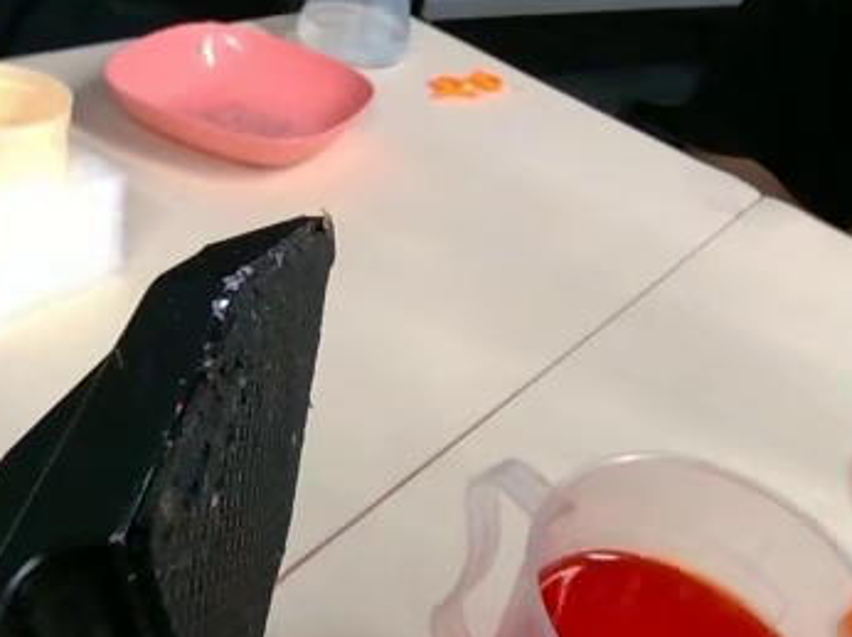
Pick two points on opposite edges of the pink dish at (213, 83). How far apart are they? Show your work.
Real size: about 13.9 cm
Opposite edges: (119, 52), (344, 127)
Size in the image = sqrt((344 - 119)^2 + (127 - 52)^2) = 237 px
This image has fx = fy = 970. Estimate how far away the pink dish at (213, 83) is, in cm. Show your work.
Depth = focal length * real size / size in the image = 970 * 13.9 / 237 = 56.9 cm
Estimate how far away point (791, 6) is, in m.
0.96
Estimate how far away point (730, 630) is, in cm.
26.0
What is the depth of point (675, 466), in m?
0.27
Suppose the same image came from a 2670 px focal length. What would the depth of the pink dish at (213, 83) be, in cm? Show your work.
Depth = focal length * real size / size in the image = 2670 * 13.9 / 237 = 156.6 cm
